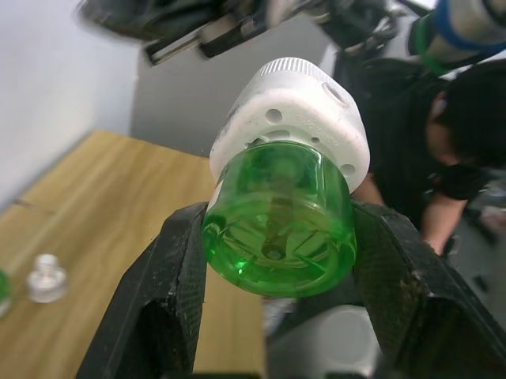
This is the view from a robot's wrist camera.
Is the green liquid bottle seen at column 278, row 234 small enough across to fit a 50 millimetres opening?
Yes.
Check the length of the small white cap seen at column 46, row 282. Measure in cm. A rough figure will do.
4 centimetres.
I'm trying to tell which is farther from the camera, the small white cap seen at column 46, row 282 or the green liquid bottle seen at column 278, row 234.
The small white cap.
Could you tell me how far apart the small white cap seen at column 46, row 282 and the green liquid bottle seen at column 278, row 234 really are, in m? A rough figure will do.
0.26 metres.
